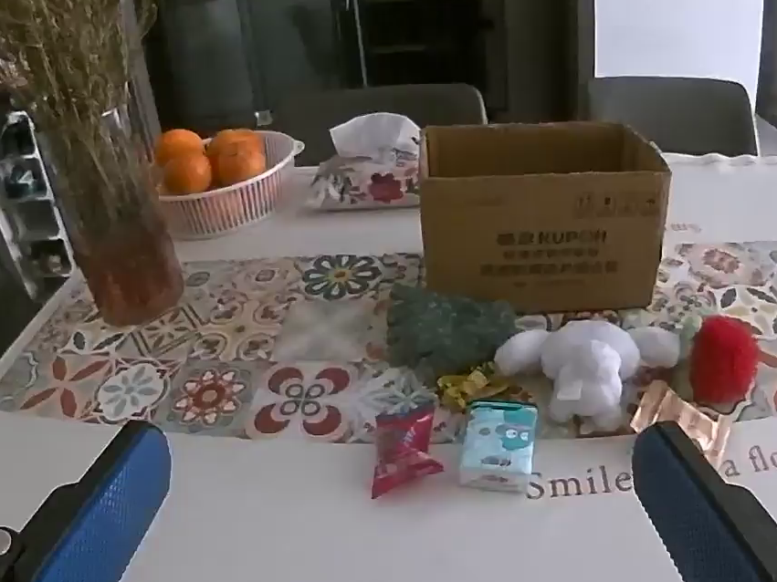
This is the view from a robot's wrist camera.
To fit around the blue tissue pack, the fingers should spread 5.0 centimetres.
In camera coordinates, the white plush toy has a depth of 40.1 centimetres.
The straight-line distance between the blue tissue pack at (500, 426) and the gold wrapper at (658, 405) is 12.4 centimetres.
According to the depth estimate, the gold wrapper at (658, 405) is 38.8 centimetres from the camera.
